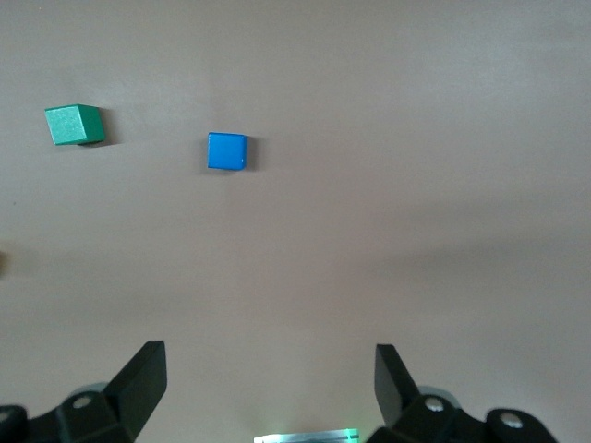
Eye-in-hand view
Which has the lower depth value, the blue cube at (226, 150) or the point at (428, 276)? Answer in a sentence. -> Between the blue cube at (226, 150) and the point at (428, 276), the one closer to the camera is the blue cube at (226, 150).
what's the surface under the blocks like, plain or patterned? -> it's a plain greyish surface with some soft, smudgy shading.
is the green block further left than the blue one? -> yes, it is
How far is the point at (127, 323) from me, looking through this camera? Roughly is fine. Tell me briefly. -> The depth of the point at (127, 323) is 605 mm.
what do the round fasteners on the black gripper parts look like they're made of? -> they look like they're made of metal.
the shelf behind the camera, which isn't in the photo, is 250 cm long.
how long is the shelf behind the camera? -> the shelf is 250 cm long.
